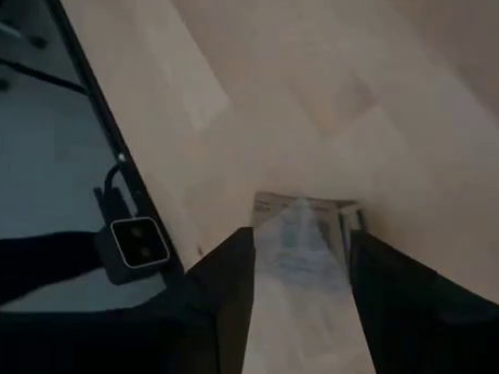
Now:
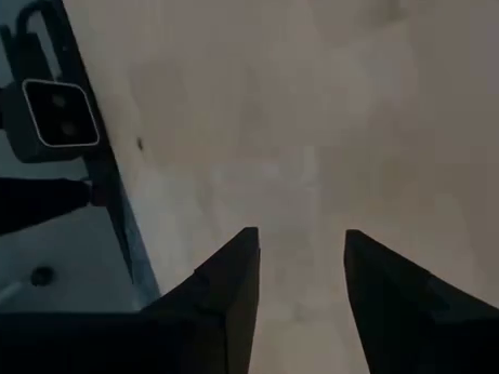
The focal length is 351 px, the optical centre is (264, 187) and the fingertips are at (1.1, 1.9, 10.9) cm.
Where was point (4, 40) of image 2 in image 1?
[97, 197]
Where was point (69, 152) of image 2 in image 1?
[149, 269]
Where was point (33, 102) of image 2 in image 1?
[118, 236]
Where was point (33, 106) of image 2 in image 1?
[118, 239]
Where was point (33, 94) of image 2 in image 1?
[117, 231]
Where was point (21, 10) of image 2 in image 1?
[107, 174]
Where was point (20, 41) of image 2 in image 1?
[107, 195]
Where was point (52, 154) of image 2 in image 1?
[136, 274]
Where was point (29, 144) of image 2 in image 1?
[119, 270]
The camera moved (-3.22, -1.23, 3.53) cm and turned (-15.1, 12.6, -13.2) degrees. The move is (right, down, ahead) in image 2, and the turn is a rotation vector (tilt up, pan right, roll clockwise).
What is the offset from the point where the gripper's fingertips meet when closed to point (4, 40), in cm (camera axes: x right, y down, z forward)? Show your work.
Same point in image 1: (97, 197)
Lens distortion: small, but the shift is too small to rely on once the turn is undone
Estimated depth ≈ 21.3 cm
Right of the camera ≈ -16.0 cm
Down from the camera ≈ -9.1 cm
Offset = (right, down, depth) - fingertips = (-16.0, -9.1, 21.3) - (1.1, 1.9, 10.9) = (-17.1, -11.0, 10.4) cm
Between the fingers? no
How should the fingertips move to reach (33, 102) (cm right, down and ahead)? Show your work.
Same point in image 1: (118, 236)
Lens distortion: small, but the shift is too small to rely on once the turn is undone
Estimated depth ≈ 19.9 cm
Right of the camera ≈ -13.3 cm
Down from the camera ≈ -4.9 cm
Offset = (right, down, depth) - fingertips = (-13.3, -4.9, 19.9) - (1.1, 1.9, 10.9) = (-14.4, -6.8, 9.0) cm
Between the fingers? no
